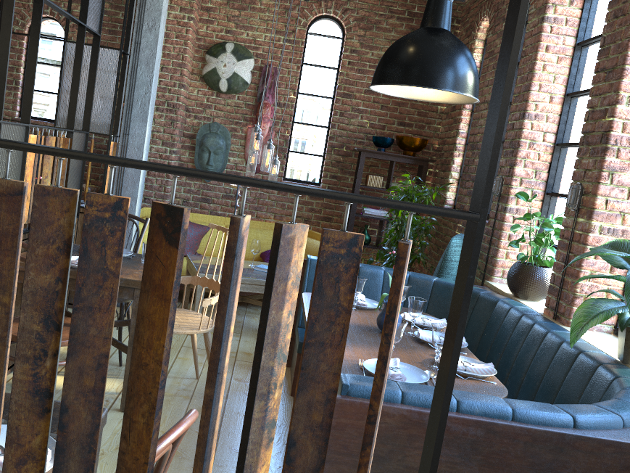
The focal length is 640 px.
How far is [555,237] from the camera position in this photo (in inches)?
163

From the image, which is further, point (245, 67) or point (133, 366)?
point (245, 67)

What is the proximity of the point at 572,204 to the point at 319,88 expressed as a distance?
3.85 m

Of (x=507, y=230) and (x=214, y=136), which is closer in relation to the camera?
(x=507, y=230)

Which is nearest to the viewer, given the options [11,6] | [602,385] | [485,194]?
[485,194]

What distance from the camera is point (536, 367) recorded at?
322cm

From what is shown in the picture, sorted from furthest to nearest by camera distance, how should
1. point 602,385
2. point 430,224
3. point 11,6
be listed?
point 430,224
point 11,6
point 602,385

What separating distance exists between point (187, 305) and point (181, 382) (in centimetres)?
168

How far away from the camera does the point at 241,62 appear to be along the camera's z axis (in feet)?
21.3

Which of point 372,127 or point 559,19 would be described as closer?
point 559,19

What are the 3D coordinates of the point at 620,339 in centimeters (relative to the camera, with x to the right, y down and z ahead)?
(131, 44, 285)

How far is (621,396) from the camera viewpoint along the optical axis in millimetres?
2329

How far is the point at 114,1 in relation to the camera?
6463 millimetres

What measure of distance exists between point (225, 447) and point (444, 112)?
15.2 ft

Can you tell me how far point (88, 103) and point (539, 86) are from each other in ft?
10.2

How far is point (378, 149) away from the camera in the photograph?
21.4 ft

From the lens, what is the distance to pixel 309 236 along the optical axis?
6.66 meters

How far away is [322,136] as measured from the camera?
6.88 meters

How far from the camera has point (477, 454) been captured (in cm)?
195

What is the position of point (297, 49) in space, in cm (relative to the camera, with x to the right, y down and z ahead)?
(-19, -194, 663)

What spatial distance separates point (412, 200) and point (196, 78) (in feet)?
8.83

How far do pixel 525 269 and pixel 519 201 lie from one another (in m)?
0.70

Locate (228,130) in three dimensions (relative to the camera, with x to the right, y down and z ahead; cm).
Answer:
(-92, -111, 669)
